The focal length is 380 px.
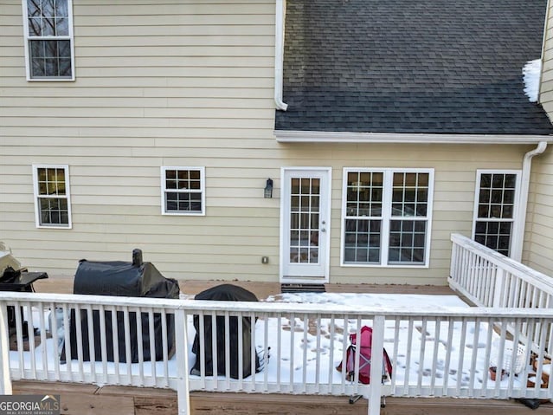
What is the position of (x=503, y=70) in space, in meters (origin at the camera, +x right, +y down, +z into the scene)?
(3.48, -2.10, 5.89)

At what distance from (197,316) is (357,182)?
3253mm

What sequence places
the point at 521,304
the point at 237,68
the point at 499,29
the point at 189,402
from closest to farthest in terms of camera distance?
the point at 189,402
the point at 521,304
the point at 237,68
the point at 499,29

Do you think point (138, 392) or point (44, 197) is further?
point (44, 197)

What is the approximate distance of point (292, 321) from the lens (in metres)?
2.69

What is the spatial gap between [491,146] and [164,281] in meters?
4.68

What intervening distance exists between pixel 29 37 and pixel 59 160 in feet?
5.71

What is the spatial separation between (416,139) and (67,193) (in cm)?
505

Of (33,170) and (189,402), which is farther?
(33,170)

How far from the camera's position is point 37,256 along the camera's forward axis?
5840 millimetres

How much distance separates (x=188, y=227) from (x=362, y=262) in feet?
8.59

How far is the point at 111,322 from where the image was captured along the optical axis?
10.3ft

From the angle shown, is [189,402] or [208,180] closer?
[189,402]

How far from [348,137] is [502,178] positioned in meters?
2.32

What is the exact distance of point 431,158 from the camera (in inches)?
214

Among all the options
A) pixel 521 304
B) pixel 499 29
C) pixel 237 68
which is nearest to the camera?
pixel 521 304

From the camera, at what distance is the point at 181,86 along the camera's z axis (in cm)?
537

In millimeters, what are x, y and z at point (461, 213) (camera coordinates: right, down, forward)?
(2663, 87, 5522)

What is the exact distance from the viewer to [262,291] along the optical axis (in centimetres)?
529

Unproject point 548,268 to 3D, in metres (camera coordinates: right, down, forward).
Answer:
(3.57, 0.80, 5.05)

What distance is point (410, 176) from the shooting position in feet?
18.0

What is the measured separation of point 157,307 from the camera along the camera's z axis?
107 inches

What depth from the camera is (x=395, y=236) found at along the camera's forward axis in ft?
18.4
